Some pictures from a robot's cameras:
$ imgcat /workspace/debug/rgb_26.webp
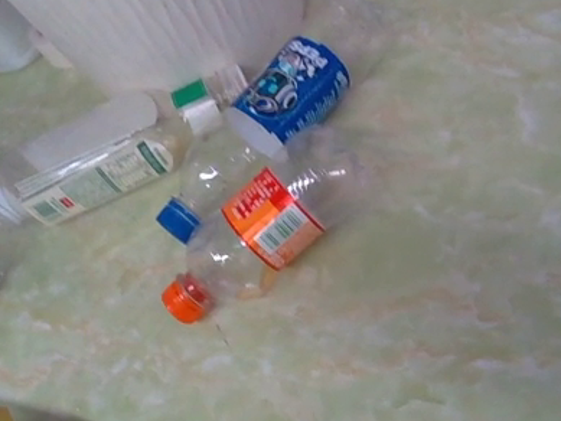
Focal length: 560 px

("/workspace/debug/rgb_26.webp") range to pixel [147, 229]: 44.4 cm
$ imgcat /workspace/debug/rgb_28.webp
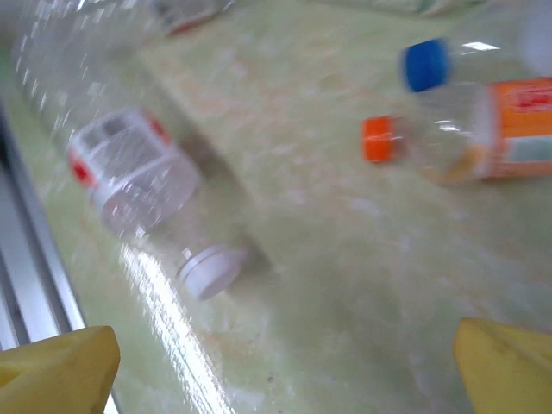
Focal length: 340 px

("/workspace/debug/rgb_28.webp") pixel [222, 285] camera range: 19.7 cm
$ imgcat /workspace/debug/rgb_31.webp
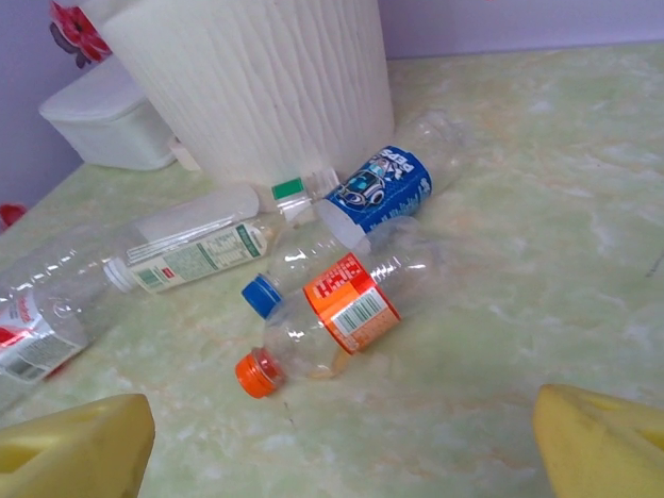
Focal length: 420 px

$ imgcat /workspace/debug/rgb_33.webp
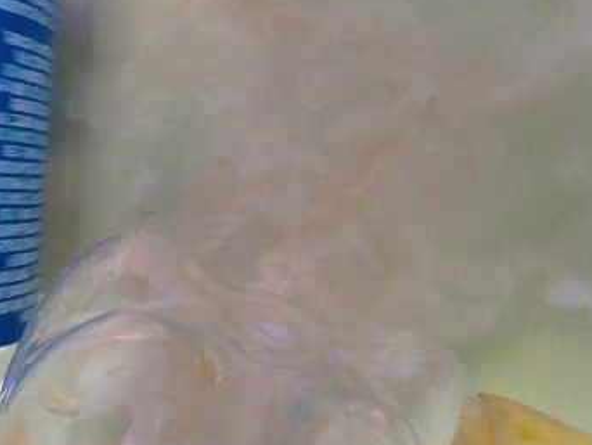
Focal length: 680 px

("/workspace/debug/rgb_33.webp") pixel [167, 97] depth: 13.9 cm
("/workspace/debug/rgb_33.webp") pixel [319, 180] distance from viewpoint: 12.9 cm
